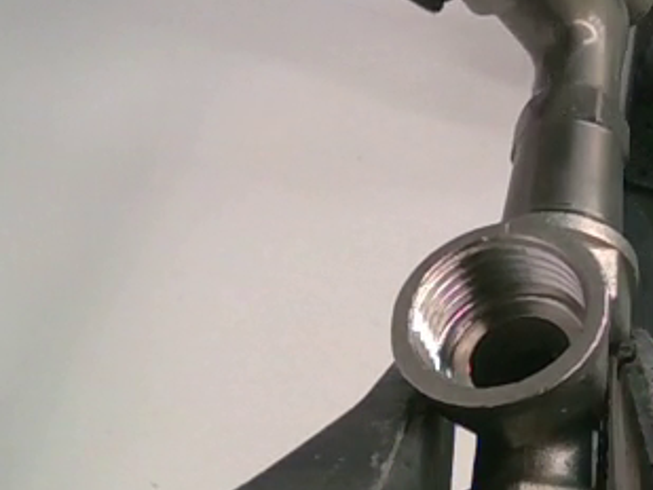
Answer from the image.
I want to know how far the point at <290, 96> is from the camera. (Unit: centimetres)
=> 57.1 centimetres
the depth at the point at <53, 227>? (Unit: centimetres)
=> 51.5 centimetres
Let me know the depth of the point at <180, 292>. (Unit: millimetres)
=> 495 millimetres
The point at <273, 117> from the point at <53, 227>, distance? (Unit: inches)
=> 5.3 inches
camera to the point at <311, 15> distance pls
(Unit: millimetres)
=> 609 millimetres
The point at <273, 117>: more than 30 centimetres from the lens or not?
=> yes
